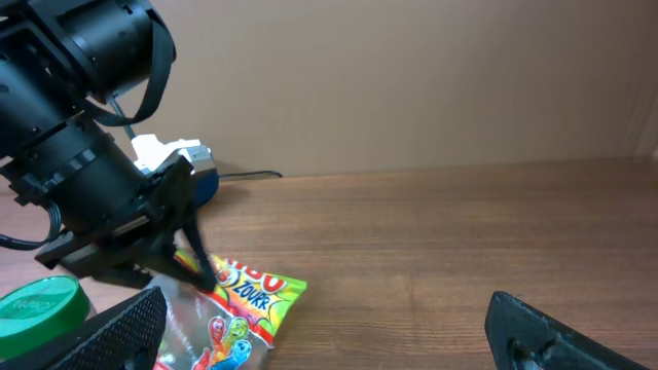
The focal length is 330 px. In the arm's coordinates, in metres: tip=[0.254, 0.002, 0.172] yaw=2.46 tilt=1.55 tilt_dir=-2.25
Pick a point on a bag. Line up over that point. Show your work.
Bag: at (242, 309)
Where the gripper would land: below the image
Gap right in the image ≈ -0.088 m
Gap up in the image ≈ 0.147 m
Image right, in the arm's axes = (cos(yaw), sin(yaw)) = (cos(2.46), sin(2.46)) = (-0.777, 0.630)
Image up, in the arm's axes = (-sin(yaw), cos(yaw)) = (-0.630, -0.777)
Move = gap right · image right + gap up · image up = -0.088 · (-0.777, 0.630) + 0.147 · (-0.630, -0.777) = (-0.024, -0.170) m
Target = tip + move = (0.254, 0.002) + (-0.024, -0.170) = (0.230, -0.168) m
Distance to move = √((-0.024)² + (-0.170)²) = 0.172 m
Already lined up (within 0.02 m)? 0.172 ≥ 0.02, so no
